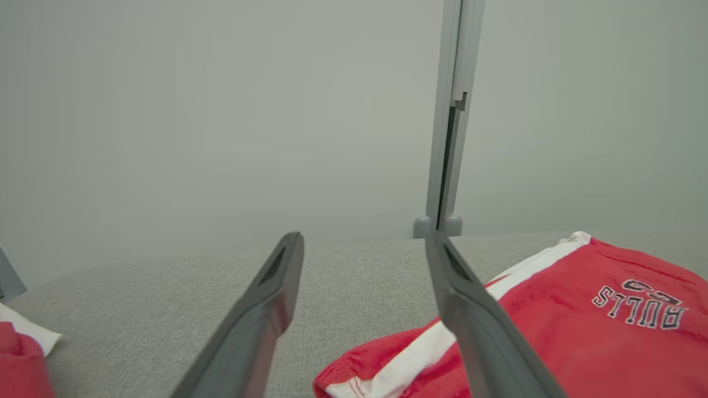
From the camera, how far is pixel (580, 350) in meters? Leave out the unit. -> 0.173
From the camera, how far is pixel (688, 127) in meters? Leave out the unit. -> 0.632
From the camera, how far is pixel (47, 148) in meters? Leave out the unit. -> 0.597
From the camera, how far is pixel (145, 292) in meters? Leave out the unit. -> 0.298
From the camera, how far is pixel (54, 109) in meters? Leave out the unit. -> 0.571
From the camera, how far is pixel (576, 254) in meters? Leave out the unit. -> 0.280
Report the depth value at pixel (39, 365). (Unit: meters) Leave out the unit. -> 0.175
